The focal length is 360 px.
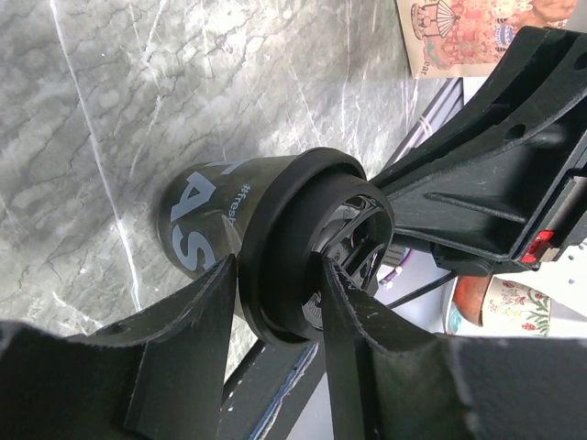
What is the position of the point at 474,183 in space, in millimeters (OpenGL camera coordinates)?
(86, 18, -167)

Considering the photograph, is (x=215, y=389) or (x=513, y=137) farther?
(x=513, y=137)

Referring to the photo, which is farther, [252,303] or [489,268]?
[489,268]

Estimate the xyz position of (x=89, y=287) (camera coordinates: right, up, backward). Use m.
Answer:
(-0.102, -0.033, -0.178)

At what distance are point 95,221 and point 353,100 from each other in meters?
0.247

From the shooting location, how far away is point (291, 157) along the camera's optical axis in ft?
0.542

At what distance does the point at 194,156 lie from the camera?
0.211m

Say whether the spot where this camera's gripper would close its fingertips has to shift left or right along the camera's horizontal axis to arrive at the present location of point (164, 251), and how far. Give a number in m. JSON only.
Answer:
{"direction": "left", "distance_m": 0.068}

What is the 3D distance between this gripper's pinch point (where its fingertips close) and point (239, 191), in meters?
0.037

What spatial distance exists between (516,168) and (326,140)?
17.2 centimetres

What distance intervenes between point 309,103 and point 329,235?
0.170 m

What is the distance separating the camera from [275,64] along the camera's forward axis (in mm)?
247

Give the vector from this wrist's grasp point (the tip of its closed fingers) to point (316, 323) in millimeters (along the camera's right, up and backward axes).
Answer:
(16, -24, 0)

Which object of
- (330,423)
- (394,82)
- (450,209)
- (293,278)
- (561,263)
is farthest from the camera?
(330,423)

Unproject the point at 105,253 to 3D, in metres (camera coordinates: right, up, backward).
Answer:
(-0.095, -0.016, -0.182)

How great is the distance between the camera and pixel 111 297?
0.618 ft

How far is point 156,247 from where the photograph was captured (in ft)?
0.669

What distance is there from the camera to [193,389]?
83mm

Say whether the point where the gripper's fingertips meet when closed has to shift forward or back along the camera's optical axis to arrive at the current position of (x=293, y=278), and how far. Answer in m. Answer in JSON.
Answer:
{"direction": "back", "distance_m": 0.018}

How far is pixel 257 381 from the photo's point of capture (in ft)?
0.985

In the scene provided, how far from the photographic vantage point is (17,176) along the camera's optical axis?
14.7 cm

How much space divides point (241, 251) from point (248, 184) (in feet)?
0.116

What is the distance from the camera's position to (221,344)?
112mm

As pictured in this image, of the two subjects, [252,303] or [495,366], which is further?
[252,303]

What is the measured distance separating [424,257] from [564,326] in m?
0.627

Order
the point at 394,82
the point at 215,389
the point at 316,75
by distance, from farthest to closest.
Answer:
the point at 394,82 > the point at 316,75 > the point at 215,389

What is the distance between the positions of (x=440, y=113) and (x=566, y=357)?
545 mm
